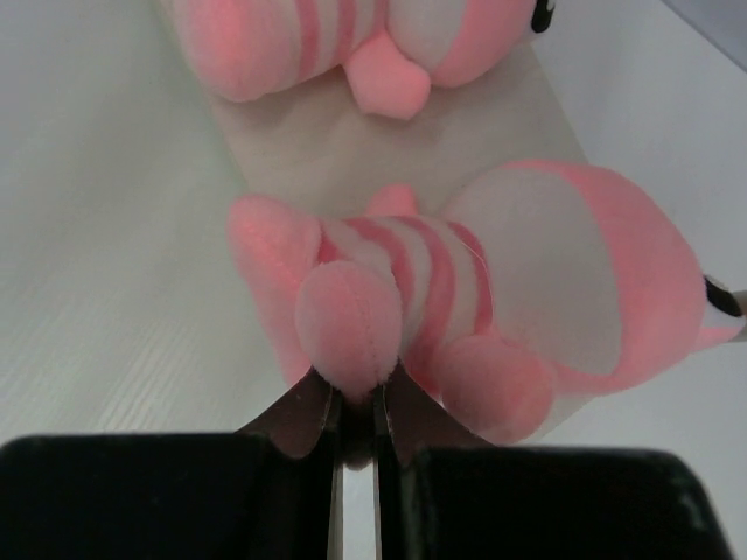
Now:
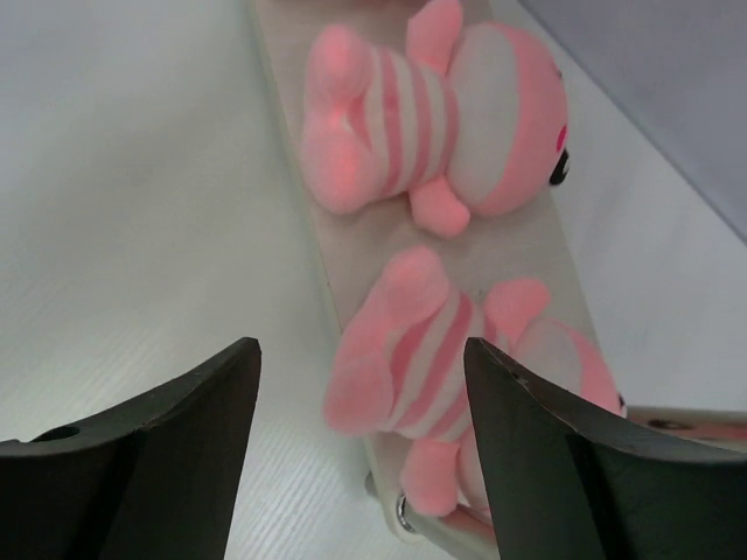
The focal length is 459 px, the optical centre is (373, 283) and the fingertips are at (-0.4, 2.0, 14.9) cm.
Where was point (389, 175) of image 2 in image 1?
[303, 41]
